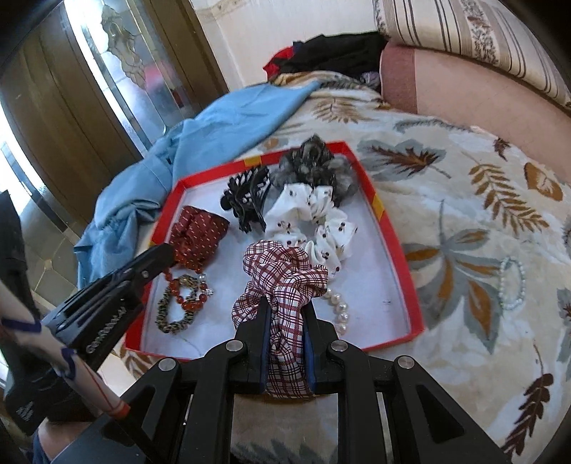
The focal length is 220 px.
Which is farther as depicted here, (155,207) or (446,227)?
(155,207)

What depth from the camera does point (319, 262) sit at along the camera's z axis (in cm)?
16.9

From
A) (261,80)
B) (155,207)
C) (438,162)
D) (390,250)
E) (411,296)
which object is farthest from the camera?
(261,80)

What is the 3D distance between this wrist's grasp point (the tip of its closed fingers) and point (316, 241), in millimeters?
70

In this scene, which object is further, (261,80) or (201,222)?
(261,80)

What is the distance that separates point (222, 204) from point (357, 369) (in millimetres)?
206

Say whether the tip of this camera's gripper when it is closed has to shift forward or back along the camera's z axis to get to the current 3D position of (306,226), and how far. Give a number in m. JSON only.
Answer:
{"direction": "forward", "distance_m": 0.058}

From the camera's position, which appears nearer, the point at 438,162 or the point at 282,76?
the point at 438,162

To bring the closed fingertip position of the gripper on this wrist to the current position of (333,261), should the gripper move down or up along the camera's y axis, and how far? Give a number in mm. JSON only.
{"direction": "up", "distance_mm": 25}

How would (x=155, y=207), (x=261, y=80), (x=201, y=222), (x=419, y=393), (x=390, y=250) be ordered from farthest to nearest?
1. (x=261, y=80)
2. (x=155, y=207)
3. (x=201, y=222)
4. (x=390, y=250)
5. (x=419, y=393)

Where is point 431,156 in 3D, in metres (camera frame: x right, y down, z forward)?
(0.229, -0.138, 0.257)

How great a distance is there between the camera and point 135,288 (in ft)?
0.346

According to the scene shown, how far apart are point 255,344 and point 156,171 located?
1.266ft

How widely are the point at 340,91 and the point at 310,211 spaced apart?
458 mm

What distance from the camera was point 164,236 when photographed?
26.6 centimetres

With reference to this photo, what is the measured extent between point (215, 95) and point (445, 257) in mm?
1224

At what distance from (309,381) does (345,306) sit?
101mm

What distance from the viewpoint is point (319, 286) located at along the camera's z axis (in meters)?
0.123

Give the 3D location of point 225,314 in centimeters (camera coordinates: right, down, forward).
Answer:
(-5.1, 6.1, 18.7)

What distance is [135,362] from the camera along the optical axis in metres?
0.193

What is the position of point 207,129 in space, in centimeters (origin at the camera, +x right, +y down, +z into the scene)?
(-18.2, -28.8, 46.0)

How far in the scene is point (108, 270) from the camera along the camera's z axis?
24.6cm

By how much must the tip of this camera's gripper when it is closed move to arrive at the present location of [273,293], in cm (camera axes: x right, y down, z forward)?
(-0.5, -1.2, -1.4)

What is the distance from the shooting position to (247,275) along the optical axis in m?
0.206

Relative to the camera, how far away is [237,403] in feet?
0.462

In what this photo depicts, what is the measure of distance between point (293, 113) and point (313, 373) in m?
0.512

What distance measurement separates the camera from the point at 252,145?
1.243 ft
